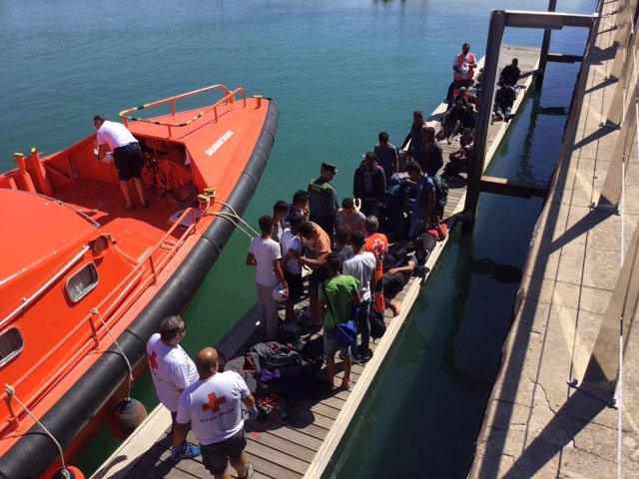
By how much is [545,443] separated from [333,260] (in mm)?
2246

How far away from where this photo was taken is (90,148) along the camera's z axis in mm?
8906

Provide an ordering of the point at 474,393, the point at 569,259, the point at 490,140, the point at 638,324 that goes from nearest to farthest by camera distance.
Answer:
the point at 638,324
the point at 569,259
the point at 474,393
the point at 490,140

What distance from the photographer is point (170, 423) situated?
5309 millimetres

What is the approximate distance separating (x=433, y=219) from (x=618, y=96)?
3263 millimetres

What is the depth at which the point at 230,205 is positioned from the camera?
831cm

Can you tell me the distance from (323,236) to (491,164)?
365 inches

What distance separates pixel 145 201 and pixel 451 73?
56.2 feet

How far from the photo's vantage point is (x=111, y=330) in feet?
19.4

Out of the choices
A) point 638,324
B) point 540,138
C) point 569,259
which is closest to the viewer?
point 638,324

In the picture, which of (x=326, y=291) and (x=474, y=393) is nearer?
(x=326, y=291)

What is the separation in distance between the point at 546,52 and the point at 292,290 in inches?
691

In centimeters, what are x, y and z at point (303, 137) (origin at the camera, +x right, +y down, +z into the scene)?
(-49, -307, 1584)

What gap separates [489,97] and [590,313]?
16.4 feet

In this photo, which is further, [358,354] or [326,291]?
[358,354]

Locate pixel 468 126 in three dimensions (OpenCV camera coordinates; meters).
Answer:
(3.27, -2.48, 11.56)

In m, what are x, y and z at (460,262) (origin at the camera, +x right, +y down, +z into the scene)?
(2.68, 0.44, 9.99)

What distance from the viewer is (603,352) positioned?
3906 mm

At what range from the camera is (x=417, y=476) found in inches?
234

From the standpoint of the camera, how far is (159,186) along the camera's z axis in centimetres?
877

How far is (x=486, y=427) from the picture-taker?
152 inches

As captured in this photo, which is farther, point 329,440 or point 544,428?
point 329,440

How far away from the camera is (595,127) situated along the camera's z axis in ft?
27.6
